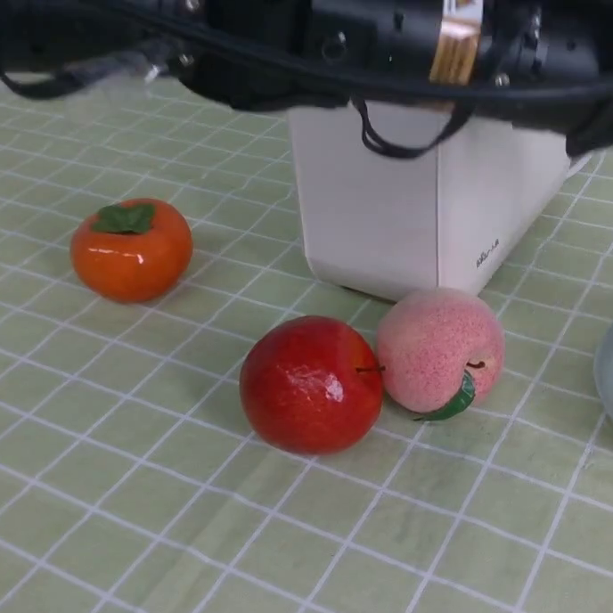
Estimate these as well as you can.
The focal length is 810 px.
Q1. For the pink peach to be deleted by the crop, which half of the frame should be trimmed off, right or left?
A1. Right.

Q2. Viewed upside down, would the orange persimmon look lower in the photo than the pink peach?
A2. Yes.

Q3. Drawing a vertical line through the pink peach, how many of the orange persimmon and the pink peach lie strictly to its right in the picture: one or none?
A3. None.

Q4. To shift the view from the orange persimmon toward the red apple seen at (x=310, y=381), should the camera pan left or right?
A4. Right.

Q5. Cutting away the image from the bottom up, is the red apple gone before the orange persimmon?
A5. Yes.

